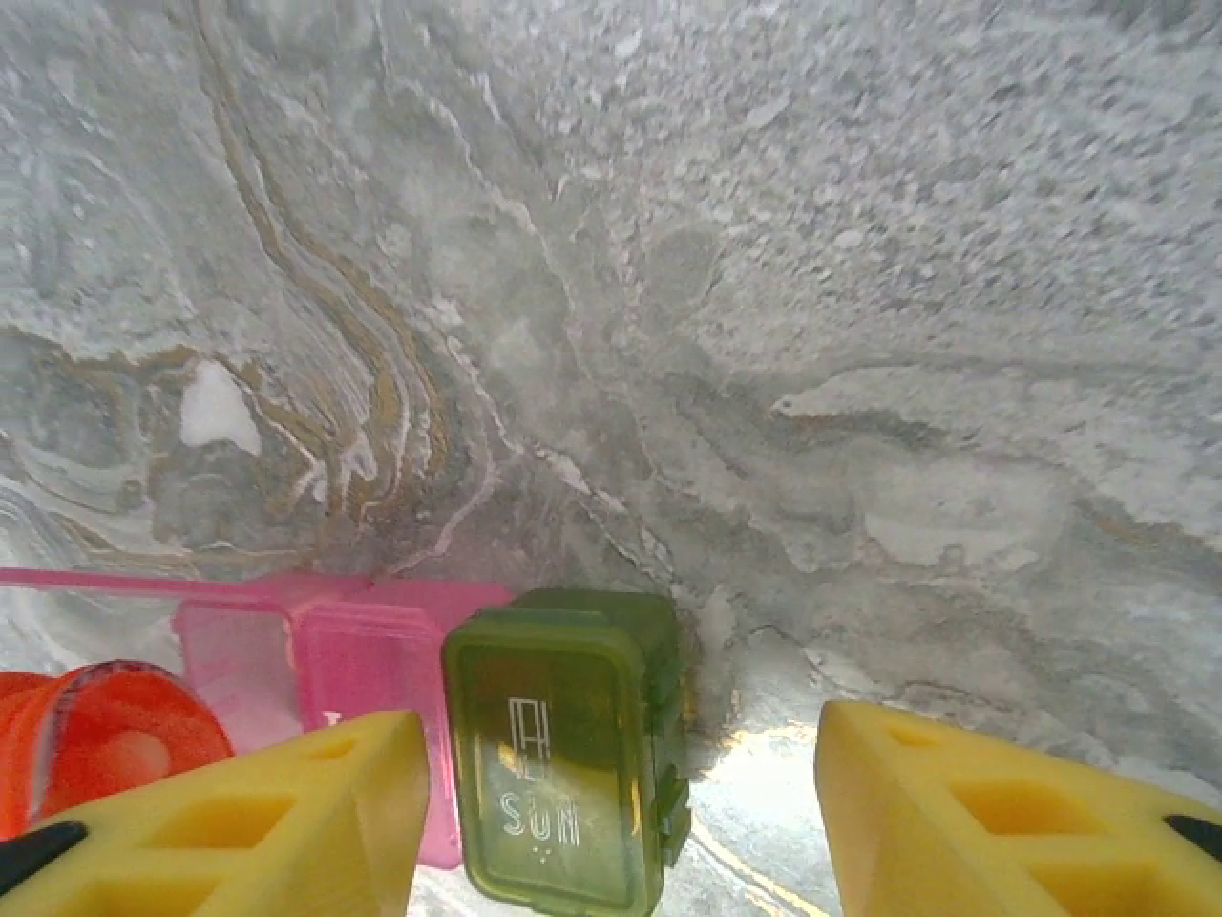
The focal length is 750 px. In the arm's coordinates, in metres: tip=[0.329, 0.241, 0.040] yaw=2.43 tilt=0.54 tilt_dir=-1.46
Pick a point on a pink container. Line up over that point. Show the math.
Pink container: at (371, 640)
Where the gripper would land: (622, 741)
Offset right in the image ~ -0.044 m
Offset up in the image ~ 0.007 m
Image right, in the arm's axes = (cos(yaw), sin(yaw)) = (cos(2.43), sin(2.43)) = (-0.757, 0.653)
Image up, in the arm's axes = (-sin(yaw), cos(yaw)) = (-0.653, -0.757)
Move = offset right * image right + offset up * image up = -0.044 * (-0.757, 0.653) + 0.007 * (-0.653, -0.757) = (0.029, -0.034) m
Goal = tip + move = (0.329, 0.241) + (0.029, -0.034) = (0.358, 0.207) m
Length of the move = sqrt(0.029**2 + (-0.034)**2) = 0.045 m
Lined up before moving (within 0.02 m)? 0.045 >= 0.02, so no
